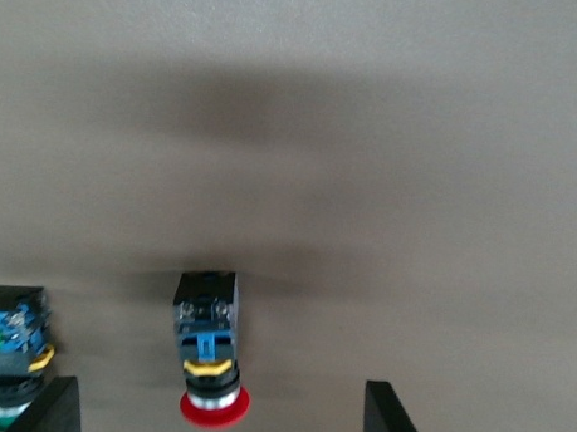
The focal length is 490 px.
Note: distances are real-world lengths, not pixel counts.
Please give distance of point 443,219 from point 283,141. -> ~4 in
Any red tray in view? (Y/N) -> N
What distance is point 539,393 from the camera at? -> ~12 in
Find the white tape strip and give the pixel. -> This photo doesn't show any white tape strip.
